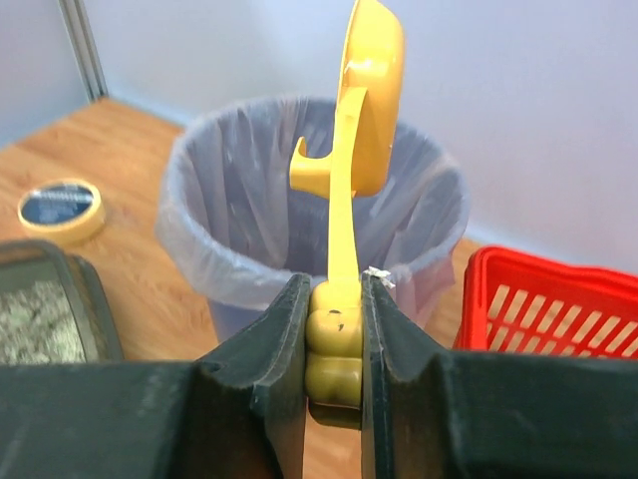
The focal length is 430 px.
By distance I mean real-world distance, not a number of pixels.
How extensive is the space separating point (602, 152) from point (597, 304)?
31.4 cm

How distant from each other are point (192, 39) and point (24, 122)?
0.379 m

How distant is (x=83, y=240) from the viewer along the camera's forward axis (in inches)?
24.92

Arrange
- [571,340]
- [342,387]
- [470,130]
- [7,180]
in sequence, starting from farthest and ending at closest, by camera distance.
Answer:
[7,180]
[470,130]
[571,340]
[342,387]

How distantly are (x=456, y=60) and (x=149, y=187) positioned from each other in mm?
524

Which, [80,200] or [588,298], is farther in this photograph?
[80,200]

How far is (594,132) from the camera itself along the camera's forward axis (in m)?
0.555

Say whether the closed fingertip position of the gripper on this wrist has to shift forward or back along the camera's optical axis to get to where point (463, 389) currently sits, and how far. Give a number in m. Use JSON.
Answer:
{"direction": "back", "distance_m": 0.114}

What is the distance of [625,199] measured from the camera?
58.7 cm

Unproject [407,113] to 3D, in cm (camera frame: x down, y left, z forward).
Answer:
(-19.6, -13.8, 66.0)

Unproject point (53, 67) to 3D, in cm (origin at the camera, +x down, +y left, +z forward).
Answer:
(-33.8, 52.0, 84.8)

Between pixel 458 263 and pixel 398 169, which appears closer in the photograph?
pixel 398 169

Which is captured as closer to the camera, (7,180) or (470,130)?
(470,130)

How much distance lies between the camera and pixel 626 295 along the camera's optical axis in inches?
13.49

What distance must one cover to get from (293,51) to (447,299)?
45.5 centimetres

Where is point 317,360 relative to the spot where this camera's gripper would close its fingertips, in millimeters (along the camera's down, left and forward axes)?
(15, 5, -39)

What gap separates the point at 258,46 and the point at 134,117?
0.330 metres

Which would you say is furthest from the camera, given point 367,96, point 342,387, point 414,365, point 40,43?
point 40,43

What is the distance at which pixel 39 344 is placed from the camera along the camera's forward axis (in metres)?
0.507

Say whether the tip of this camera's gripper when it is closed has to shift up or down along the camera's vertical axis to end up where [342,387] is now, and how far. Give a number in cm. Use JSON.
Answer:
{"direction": "down", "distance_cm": 2.0}

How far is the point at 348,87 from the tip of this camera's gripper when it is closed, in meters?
0.101

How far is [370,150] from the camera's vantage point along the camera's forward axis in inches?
8.03

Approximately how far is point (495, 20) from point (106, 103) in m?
0.765

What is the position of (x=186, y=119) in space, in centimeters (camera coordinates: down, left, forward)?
(-24.4, 26.7, 87.5)

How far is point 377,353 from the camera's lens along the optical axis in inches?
3.31

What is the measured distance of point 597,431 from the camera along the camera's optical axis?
1.19 inches

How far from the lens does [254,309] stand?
31.3cm
